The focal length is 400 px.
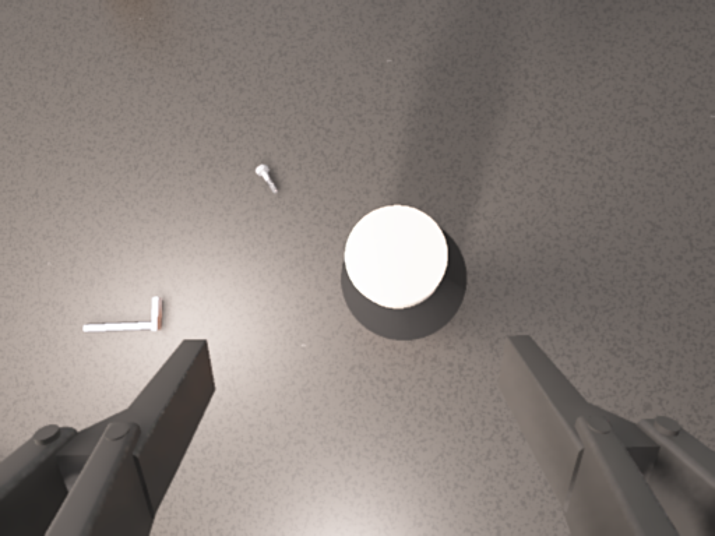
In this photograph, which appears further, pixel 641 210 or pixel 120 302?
pixel 120 302

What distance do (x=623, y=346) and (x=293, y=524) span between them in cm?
24.9

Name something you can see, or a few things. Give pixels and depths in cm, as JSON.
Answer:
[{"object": "bottle", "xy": [402, 274], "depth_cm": 11.8}, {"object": "bolt", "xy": [267, 177], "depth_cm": 30.9}, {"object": "hex key", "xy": [131, 324], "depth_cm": 30.8}]

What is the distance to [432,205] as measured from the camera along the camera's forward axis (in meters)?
0.294

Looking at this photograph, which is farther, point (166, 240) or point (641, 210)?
point (166, 240)

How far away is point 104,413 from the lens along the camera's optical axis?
0.308 meters

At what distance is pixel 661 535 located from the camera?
0.214ft

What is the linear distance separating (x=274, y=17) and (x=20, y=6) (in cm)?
25.7

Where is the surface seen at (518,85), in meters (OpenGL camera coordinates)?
(0.119, 0.135, -0.298)

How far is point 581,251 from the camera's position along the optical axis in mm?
274

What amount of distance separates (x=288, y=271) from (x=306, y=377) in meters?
0.079

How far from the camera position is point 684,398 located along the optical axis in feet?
0.825

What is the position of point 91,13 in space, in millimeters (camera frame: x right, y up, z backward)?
(-243, 233, -368)

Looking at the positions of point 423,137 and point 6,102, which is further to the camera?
point 6,102

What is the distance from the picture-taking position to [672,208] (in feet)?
0.883

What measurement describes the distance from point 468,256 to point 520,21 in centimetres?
18.5

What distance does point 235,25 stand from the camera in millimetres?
343

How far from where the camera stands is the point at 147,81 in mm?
348
